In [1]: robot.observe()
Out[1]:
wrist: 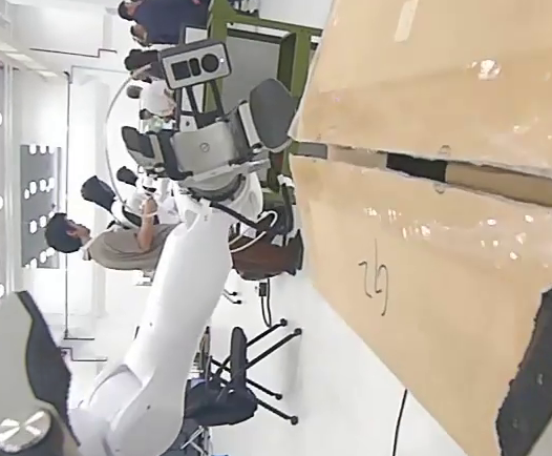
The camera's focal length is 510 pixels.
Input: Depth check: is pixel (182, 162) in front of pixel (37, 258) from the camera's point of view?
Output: yes
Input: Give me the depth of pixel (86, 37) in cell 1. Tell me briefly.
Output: I'd estimate 6.25 m.
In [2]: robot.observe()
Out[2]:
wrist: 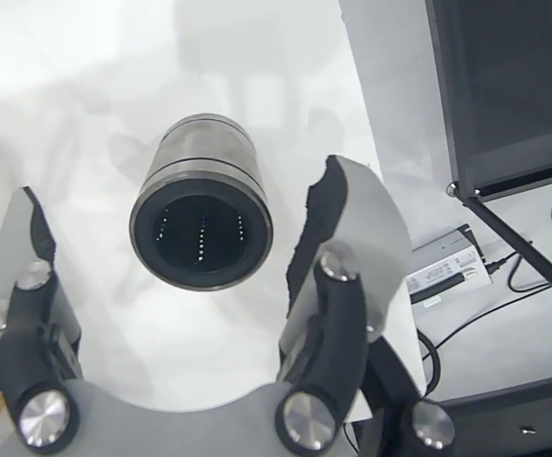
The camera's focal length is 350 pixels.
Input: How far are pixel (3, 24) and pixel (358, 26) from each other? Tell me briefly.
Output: That's roughly 0.71 m.
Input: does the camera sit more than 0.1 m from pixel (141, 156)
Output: yes
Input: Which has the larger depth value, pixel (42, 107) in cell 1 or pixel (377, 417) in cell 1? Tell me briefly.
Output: Pixel (42, 107) in cell 1 is the farther one.
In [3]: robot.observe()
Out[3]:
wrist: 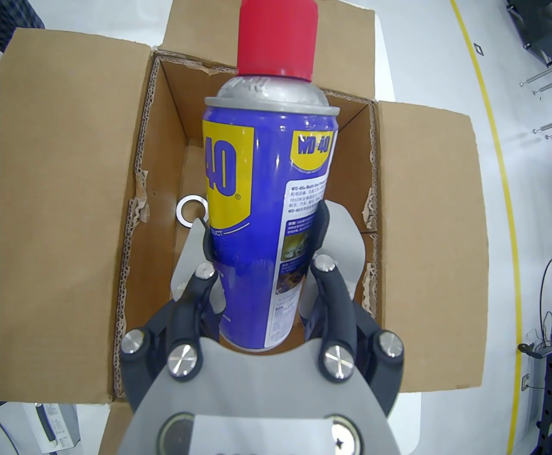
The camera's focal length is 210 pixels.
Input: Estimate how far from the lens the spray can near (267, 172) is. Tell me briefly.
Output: Approximately 0.08 m.
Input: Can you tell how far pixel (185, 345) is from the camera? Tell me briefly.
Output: It's 0.06 m away.
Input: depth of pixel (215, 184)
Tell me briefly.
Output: That's 0.10 m.
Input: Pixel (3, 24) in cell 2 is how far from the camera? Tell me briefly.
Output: Roughly 0.13 m.
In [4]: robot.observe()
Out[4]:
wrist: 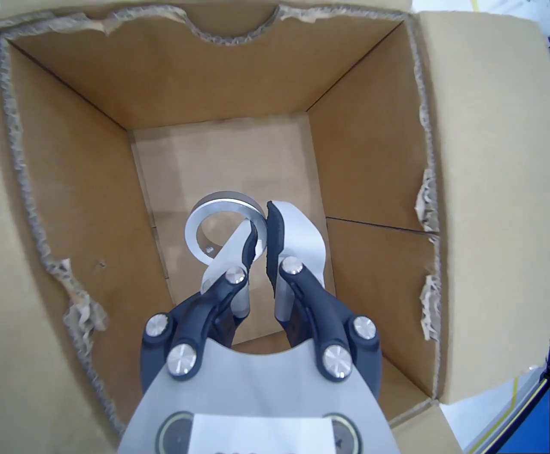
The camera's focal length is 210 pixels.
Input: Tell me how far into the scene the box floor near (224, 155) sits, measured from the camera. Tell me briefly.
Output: 0.25 m or so.
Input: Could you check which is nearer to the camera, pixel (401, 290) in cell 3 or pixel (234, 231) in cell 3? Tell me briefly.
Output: Pixel (234, 231) in cell 3, it seems.
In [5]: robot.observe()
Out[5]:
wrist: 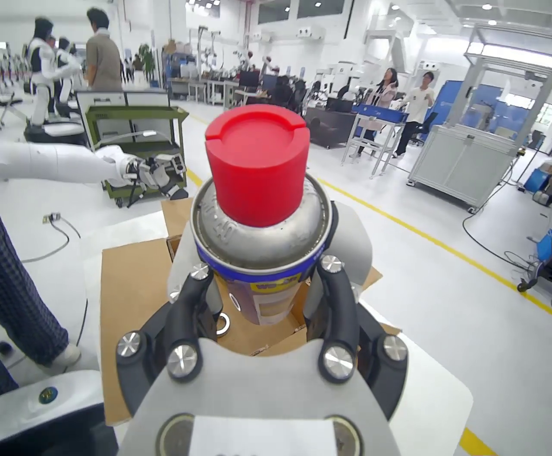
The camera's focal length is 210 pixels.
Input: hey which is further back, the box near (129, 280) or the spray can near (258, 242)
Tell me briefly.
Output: The box is more distant.
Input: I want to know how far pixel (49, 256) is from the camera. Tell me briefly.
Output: I'd say 1.34 m.
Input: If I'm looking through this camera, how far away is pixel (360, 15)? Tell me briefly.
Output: It's roughly 4.58 m from the lens.
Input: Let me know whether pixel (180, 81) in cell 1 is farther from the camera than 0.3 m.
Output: yes
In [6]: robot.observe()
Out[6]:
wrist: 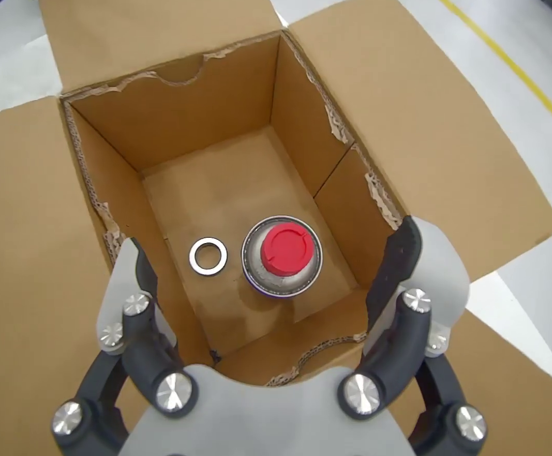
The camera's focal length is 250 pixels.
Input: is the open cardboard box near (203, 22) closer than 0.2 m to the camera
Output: no
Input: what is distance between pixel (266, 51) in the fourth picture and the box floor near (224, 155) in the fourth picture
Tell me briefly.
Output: 0.13 m or so.
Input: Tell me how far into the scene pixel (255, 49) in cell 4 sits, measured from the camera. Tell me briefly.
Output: It's 0.13 m away.
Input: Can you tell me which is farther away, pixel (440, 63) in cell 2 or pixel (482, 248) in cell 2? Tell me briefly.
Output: It's pixel (482, 248) in cell 2.
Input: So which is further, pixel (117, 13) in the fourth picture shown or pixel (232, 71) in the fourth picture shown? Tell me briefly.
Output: Pixel (232, 71) in the fourth picture shown lies farther out.
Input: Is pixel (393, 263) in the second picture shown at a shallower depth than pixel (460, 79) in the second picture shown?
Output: yes
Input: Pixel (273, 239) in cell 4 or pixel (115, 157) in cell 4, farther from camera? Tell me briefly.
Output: Pixel (115, 157) in cell 4 is more distant.
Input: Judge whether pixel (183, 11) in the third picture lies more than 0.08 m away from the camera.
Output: yes
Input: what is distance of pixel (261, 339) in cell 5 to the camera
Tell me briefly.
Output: Estimated at 0.46 m.
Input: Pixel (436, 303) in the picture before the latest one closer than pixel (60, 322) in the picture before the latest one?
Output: no
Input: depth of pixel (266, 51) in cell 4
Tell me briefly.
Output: It's about 0.13 m away.
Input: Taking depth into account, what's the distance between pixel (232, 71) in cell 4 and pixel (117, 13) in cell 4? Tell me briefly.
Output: Roughly 0.08 m.
